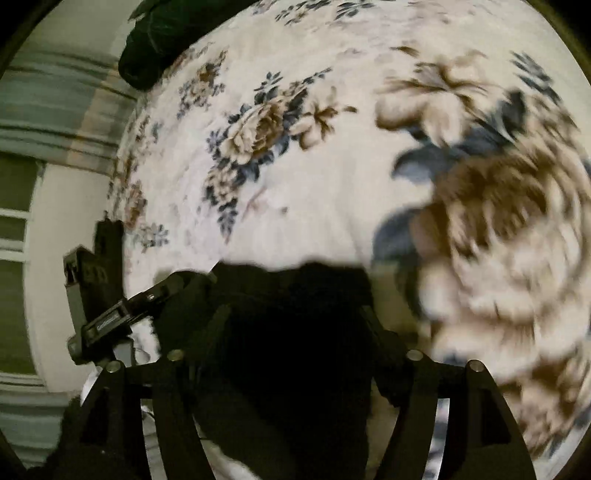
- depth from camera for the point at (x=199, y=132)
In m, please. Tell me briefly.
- Around 0.340 m.
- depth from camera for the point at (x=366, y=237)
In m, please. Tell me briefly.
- Around 0.170 m.
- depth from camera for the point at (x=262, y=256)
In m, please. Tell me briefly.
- Around 0.228 m.
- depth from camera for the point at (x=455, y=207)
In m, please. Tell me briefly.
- Around 0.131 m.
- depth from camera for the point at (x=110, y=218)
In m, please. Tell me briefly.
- Around 0.711 m.
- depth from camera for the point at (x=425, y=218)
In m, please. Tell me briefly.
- Around 0.145 m.
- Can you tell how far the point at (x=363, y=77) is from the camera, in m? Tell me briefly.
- Approximately 0.174 m.
